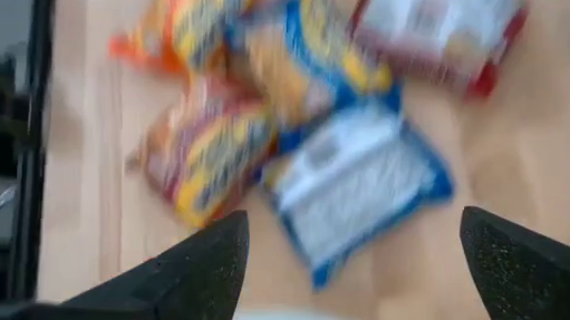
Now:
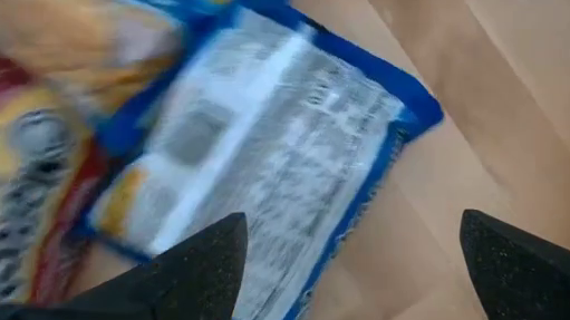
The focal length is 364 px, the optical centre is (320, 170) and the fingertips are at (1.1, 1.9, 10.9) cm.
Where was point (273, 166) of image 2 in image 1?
[352, 184]
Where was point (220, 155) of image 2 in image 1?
[330, 169]
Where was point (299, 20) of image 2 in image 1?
[400, 118]
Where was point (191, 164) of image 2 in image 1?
[315, 167]
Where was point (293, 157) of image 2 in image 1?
[367, 184]
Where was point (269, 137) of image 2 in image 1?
[358, 169]
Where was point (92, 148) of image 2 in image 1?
[274, 142]
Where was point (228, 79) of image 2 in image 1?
[350, 133]
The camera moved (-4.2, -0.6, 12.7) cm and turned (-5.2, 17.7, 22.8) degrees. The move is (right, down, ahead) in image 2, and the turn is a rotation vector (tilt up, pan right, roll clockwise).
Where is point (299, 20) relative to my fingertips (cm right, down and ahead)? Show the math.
Match in image 1: (400, 118)
Lens distortion: small
Without the rotation = (400, 118) rotated by (5.2, -17.7, -22.8) degrees = (256, 80)
Parallax in y = 80 − 20 = 60 px
Pixels from centre = 80 − 170 = -90 px
Depth = (focal length × move down − pixels from centre × move ahead) / parallax = (364 × (-0.6) − (-90) × 12.7) / 60 = (-218.4 − (-1143)) / 60 = 924.6 / 60 = 15.4 cm
Right of the camera = (x − centre x) × depth / focal length = (299 − 320) × 15.4 / 364 = -0.9 cm
Down from the camera = (y − centre y) × depth / focal length = (20 − 170) × 15.4 / 364 = -6.3 cm
Offset = (right, down, depth) − fingertips = (-0.9, -6.3, 15.4) − (1.1, 1.9, 10.9) = (-2.0, -8.2, 4.5) cm
Would closing now pinch that exact spot? no
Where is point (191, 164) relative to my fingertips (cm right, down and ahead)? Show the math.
Match in image 1: (315, 167)
Lens distortion: small
Without the rotation = (315, 167) rotated by (5.2, -17.7, -22.8) degrees = (193, 159)
Parallax in y = 159 − 164 = -5 px, too small to triangulate
Estimated depth ≈ 14.5 cm
Right of the camera = (x − centre x) × depth / focal length = (191 − 320) × 14.5 / 364 = -5.1 cm
Down from the camera = (y − centre y) × depth / focal length = (164 − 170) × 14.5 / 364 = -0.2 cm
Offset = (right, down, depth) − fingertips = (-5.1, -0.2, 14.5) − (1.1, 1.9, 10.9) = (-6.2, -2.1, 3.6) cm
Would closing now pinch that exact spot? no
